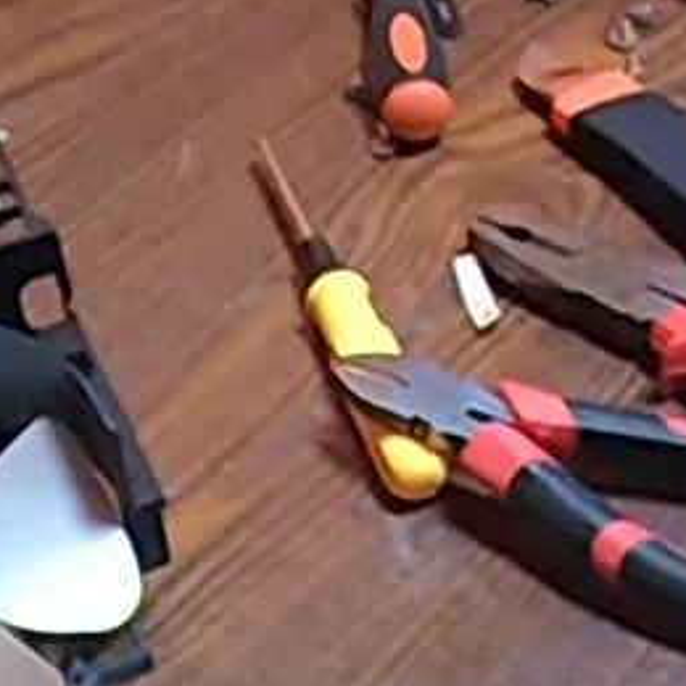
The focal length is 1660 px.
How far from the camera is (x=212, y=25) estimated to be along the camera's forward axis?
25.09 inches

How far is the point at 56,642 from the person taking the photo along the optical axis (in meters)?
0.400

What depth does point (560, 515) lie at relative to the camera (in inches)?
17.48

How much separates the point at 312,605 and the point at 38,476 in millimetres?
93

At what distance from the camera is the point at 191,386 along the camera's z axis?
20.49 inches

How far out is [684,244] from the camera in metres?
0.538

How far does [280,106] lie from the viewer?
0.606m

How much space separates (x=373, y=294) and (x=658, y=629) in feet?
0.505

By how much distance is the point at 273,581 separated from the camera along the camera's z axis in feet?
1.515

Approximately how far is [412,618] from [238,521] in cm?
6.1

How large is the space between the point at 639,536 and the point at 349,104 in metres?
0.225

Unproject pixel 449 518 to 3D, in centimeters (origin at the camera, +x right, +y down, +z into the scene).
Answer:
(3.1, 5.0, 47.3)

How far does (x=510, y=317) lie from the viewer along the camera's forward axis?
1.719 feet

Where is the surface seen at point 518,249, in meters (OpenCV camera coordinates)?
(0.056, -0.030, 0.526)

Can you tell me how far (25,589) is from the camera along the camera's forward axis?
1.304 ft

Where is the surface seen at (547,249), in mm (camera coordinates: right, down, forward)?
(65, -30, 523)
